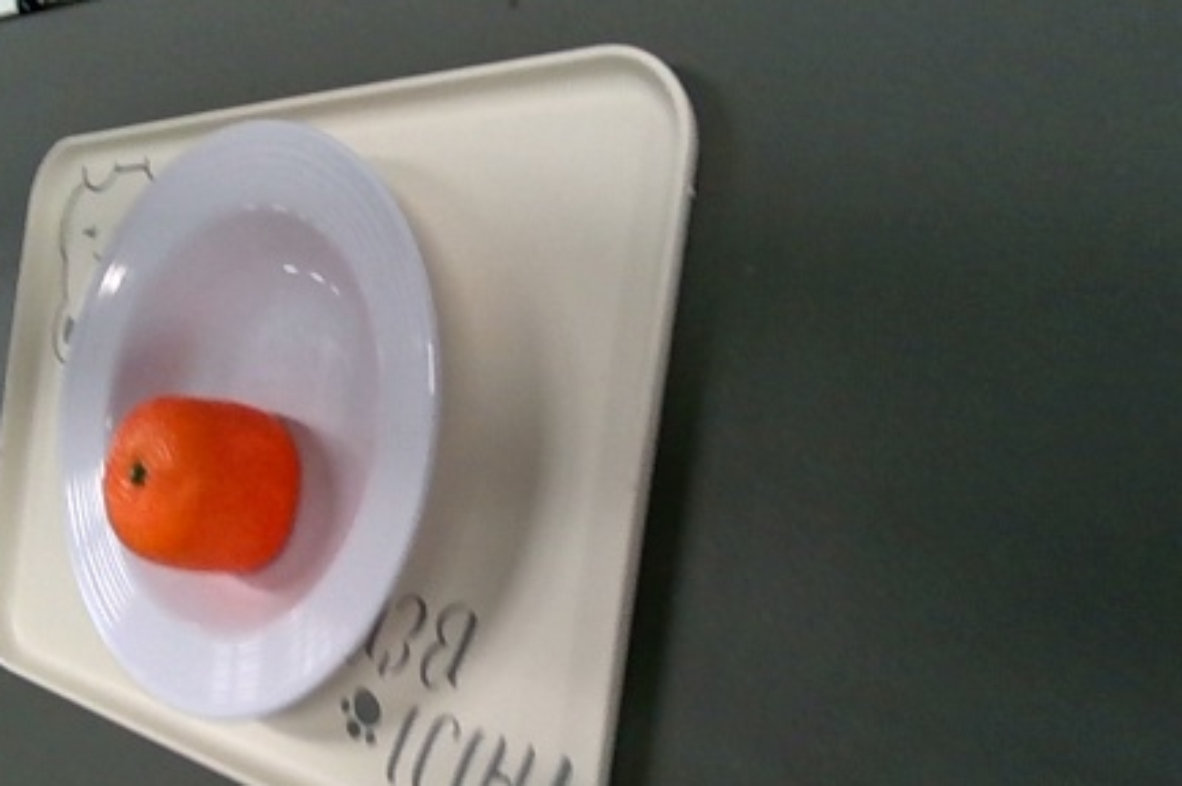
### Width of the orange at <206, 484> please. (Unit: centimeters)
approx. 7.2 centimeters

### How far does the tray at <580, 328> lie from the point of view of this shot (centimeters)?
approx. 33.2 centimeters

